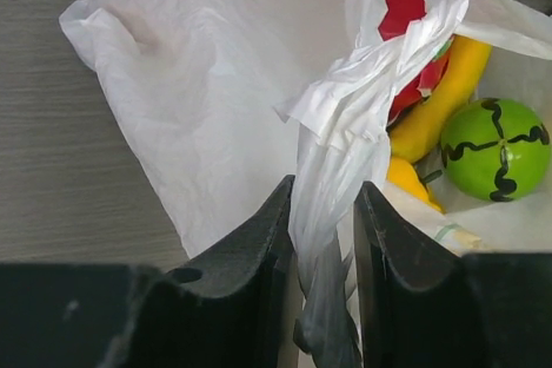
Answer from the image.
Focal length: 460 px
Query: Which side of the frame should the arm head for if it wants to avoid the yellow banana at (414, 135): left or right?
Result: left
Query: Suppose a hand presses on the camera-view right side of the yellow banana and shoves it sideways; will the yellow banana go away from the gripper or toward the gripper?
Result: toward the gripper
